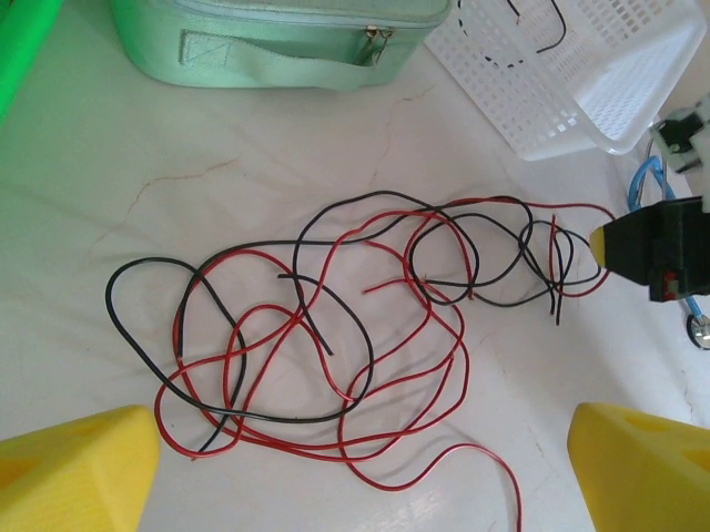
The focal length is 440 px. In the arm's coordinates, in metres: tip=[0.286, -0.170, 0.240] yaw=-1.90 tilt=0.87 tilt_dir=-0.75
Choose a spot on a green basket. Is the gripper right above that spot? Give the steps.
Green basket: at (26, 19)
Spot straight below the gripper: (216, 417)
Error right in the image ≈ -0.120 m
Error up in the image ≈ 0.183 m
Image right, in the arm's axes = (cos(yaw), sin(yaw)) = (cos(-1.90), sin(-1.90)) = (-0.323, -0.946)
Image up, in the arm's axes = (-sin(yaw), cos(yaw)) = (0.946, -0.323)
Move = error right × image right + error up × image up = -0.120 × (-0.323, -0.946) + 0.183 × (0.946, -0.323) = (0.212, 0.054) m
New position = tip + move = (0.286, -0.170) + (0.212, 0.054) = (0.498, -0.116) m
Length of the move = √(0.212² + 0.054²) = 0.219 m
Lined up (within 0.02 m)? 0.219 ≥ 0.02, so no
